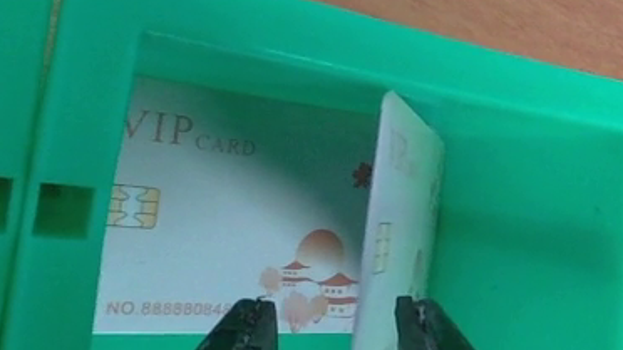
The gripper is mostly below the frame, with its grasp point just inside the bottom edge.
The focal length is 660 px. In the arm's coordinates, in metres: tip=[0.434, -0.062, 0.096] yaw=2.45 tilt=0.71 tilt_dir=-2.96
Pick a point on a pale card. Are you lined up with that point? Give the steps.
Pale card: pixel (407, 175)
Where the gripper would land, going straight down: (215, 272)
Gap right in the image ~ 0.029 m
Gap up in the image ~ 0.023 m
Image right, in the arm's axes = (cos(yaw), sin(yaw)) = (cos(2.45), sin(2.45)) = (-0.770, 0.638)
Image up, in the arm's axes = (-sin(yaw), cos(yaw)) = (-0.638, -0.770)
Move = gap right * image right + gap up * image up = 0.029 * (-0.770, 0.638) + 0.023 * (-0.638, -0.770) = (-0.037, 0.001) m
New position = tip + move = (0.434, -0.062) + (-0.037, 0.001) = (0.397, -0.061) m
Distance to move = sqrt((-0.037)**2 + 0.001**2) = 0.037 m
Lined up (within 0.02 m)? 0.037 >= 0.02, so no
